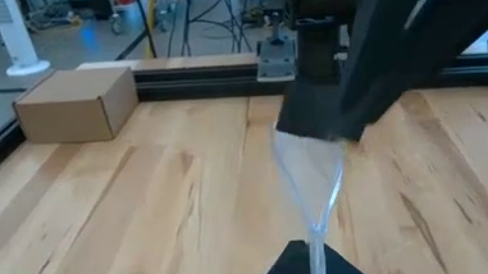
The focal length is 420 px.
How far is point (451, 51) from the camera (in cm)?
11.1
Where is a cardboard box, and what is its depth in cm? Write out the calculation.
Location: (76, 109)
Endpoints: (14, 109), (137, 102)
Size in pixels = √((137 - 14)² + (109 - 102)²) = 123 px
Physical size ≈ 13.9 cm
Depth = focal length · physical size / size in pixels = 420 · 13.9 / 123 = 47.5 cm
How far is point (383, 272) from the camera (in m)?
0.295
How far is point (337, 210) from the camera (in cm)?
35.4
